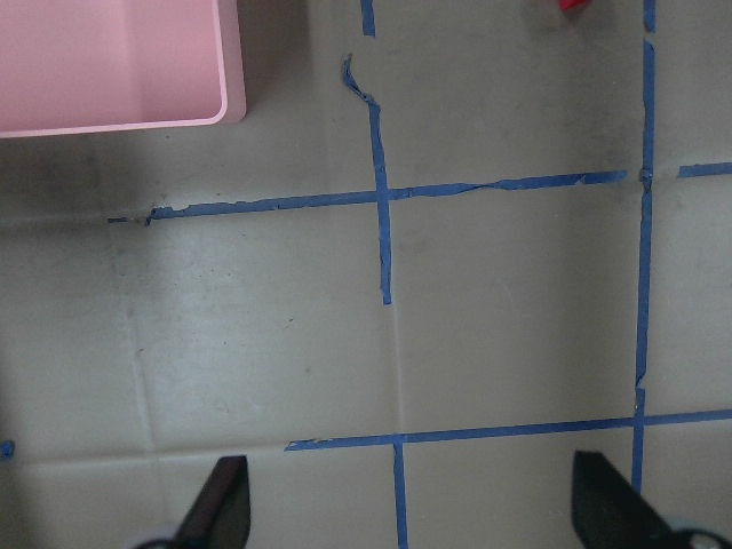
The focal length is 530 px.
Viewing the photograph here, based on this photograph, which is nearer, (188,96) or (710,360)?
(188,96)

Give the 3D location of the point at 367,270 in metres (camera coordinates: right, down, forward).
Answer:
(-0.001, -0.004, 0.494)

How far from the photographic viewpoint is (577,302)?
49.9 centimetres

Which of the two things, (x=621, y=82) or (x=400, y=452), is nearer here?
(x=621, y=82)

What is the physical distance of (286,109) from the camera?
46.4 cm

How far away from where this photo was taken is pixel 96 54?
0.451 metres

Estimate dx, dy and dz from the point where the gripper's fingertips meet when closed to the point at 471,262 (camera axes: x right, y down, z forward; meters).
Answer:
(0.084, -0.069, 0.331)

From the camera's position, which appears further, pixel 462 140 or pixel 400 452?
pixel 400 452

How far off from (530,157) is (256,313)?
28.8 centimetres

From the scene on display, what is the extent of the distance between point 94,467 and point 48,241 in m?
0.231

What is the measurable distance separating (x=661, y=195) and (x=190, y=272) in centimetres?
43.5

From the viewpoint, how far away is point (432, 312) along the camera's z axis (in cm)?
50.2

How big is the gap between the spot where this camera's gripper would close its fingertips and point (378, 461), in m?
0.395

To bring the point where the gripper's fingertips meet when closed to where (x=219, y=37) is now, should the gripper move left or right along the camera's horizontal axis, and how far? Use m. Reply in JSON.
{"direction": "left", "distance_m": 0.118}

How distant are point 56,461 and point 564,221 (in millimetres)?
550

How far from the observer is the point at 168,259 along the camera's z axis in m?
0.493

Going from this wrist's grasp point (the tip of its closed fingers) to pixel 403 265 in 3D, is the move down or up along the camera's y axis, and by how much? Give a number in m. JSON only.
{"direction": "up", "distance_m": 0.066}

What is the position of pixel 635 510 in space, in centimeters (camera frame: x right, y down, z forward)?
(5.7, 5.0, 11.3)

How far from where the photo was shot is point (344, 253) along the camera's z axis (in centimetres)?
49.0

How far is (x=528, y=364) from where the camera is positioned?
1.678 feet

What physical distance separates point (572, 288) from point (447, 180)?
0.510 feet

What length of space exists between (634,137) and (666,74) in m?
0.058

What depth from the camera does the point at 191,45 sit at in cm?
44.9

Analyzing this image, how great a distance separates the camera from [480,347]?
0.508 m

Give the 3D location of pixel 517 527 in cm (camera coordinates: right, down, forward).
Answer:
(15.4, 26.1, 54.8)
